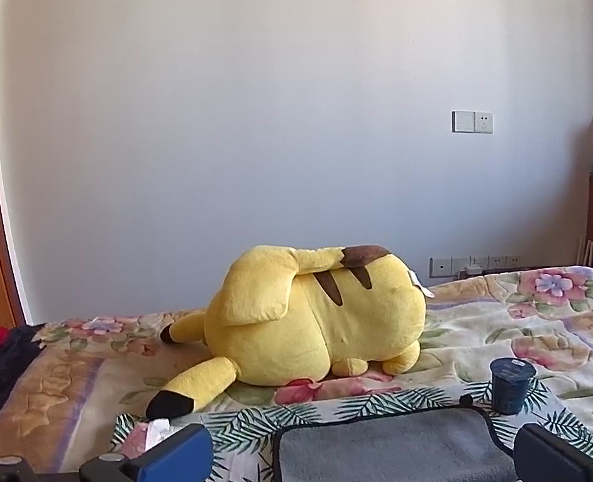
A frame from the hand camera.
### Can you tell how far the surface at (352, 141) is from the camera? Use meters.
About 1.77 metres.

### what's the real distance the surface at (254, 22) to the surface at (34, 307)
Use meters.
About 1.51 metres.

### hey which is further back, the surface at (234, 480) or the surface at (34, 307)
The surface at (34, 307).

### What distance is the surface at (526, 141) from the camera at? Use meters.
About 1.77 metres.

